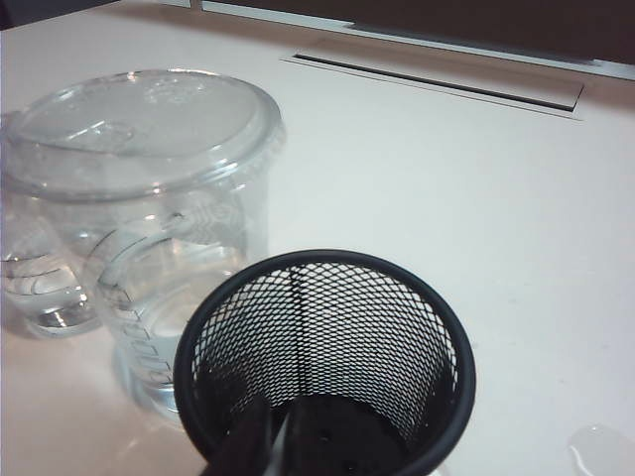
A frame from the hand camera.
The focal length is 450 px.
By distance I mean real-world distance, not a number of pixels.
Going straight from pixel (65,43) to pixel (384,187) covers 61.3 cm.
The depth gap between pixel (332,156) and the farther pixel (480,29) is 20.1 cm.
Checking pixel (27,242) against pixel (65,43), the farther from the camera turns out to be pixel (65,43).
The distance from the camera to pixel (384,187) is 38.3 cm.
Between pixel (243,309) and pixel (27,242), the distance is 12.8 cm.
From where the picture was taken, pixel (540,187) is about 38.1 cm away.
